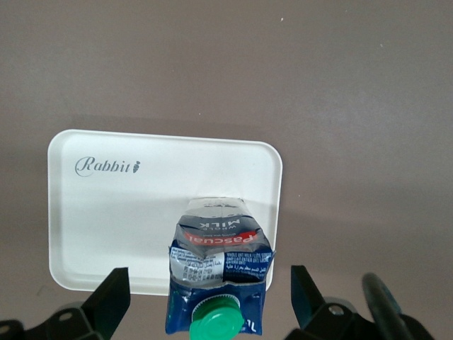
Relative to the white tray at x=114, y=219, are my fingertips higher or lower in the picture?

Lower

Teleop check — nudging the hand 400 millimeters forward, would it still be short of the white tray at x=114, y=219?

No

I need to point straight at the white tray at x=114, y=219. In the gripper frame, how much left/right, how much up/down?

143 millimeters to the left and 30 millimeters down

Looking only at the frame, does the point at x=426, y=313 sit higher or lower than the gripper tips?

Lower

